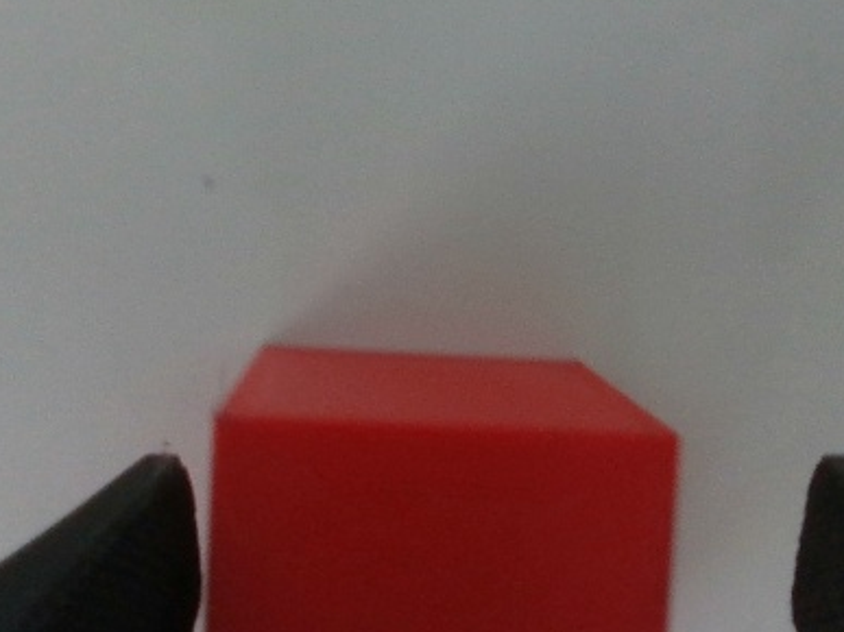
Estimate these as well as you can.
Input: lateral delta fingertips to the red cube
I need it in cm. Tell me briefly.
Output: Around 0.5 cm to the left.
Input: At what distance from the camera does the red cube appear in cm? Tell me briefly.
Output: Maybe 11.1 cm.
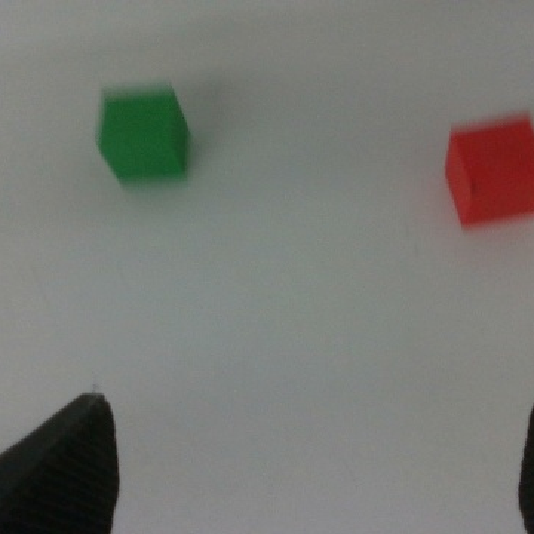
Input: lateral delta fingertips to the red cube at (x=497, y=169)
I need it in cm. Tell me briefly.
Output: Around 13.1 cm to the right.
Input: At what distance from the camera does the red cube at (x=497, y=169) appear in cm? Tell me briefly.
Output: Maybe 42.8 cm.
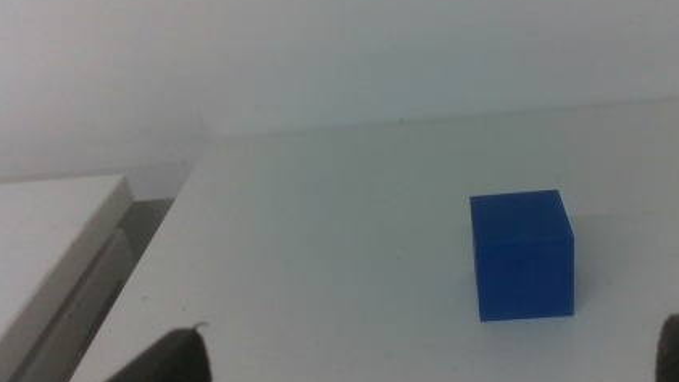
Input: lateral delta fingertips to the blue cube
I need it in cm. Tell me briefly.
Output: Around 5.3 cm to the right.
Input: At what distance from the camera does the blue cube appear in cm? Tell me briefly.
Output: Maybe 37.4 cm.
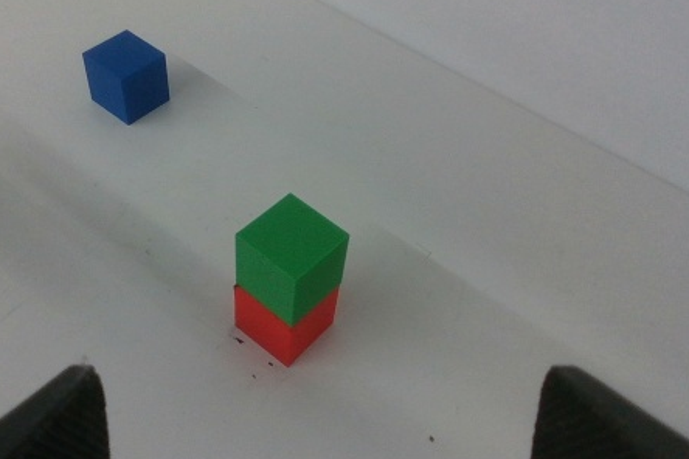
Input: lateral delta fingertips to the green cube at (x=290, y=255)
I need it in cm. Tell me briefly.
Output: Around 0.1 cm to the left.
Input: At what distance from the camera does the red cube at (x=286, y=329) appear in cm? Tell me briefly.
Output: Maybe 44.9 cm.
